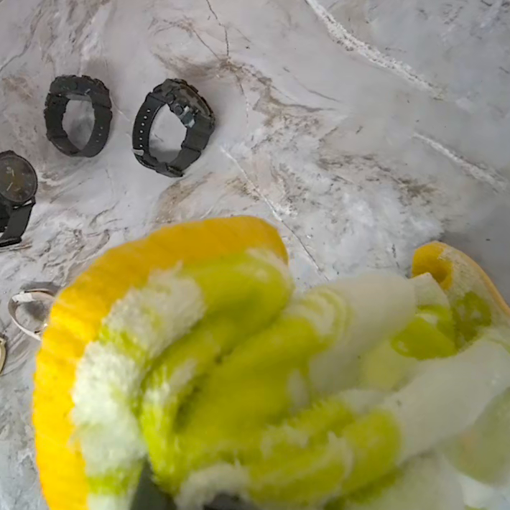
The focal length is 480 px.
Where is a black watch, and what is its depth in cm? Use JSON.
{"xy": [174, 95], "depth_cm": 41.4}
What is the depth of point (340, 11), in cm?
42.1
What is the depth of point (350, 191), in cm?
37.5
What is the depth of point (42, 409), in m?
0.091
